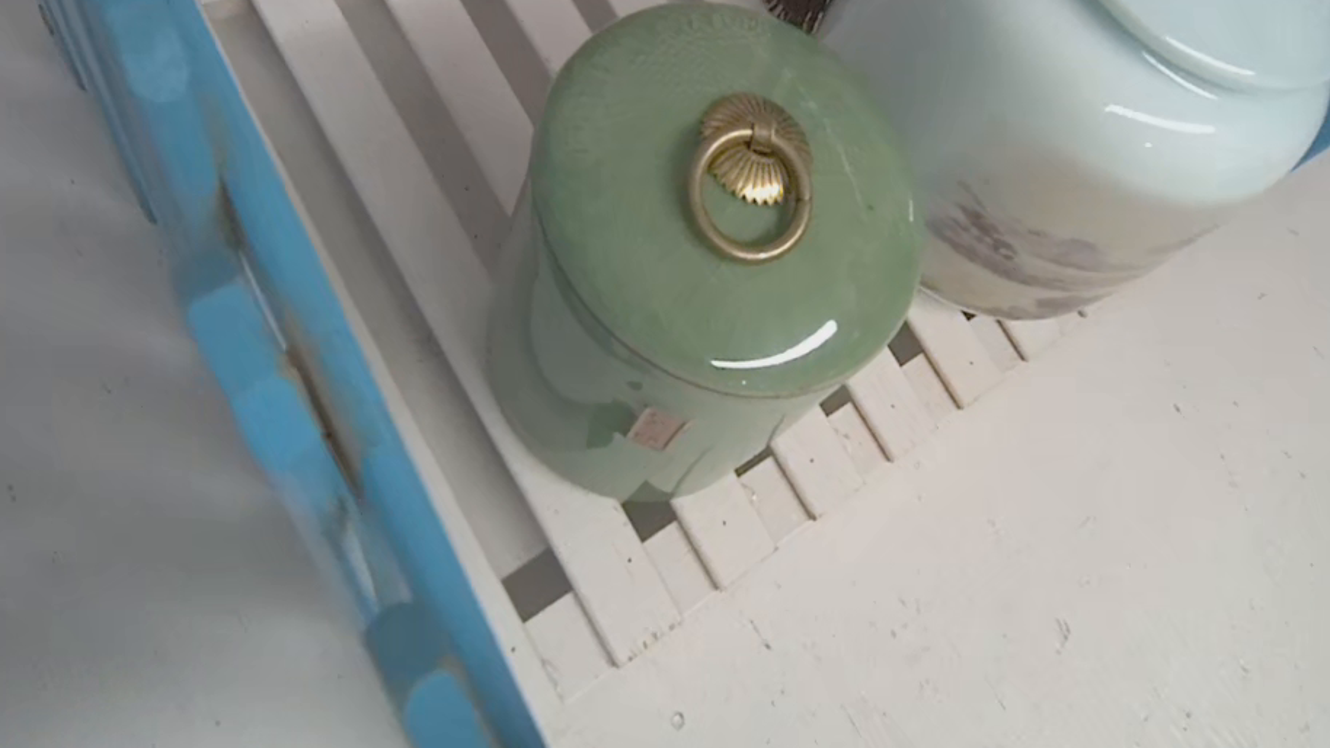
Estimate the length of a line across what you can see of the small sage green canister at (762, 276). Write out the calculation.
Actual size ≈ 8.2 cm
Edges: (518, 209), (904, 315)
Size in pixels = √((904 − 518)² + (315 − 209)²) = 400 px
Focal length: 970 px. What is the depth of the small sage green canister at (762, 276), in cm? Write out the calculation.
Distance = focal length × actual size ÷ size in pixels = 970 × 8.2 ÷ 400 = 19.9 cm
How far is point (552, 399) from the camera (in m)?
0.223
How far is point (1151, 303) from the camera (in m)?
0.366
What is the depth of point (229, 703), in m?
0.212
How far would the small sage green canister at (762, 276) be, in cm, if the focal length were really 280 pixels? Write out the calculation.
Distance = focal length × actual size ÷ size in pixels = 280 × 8.2 ÷ 400 = 5.7 cm
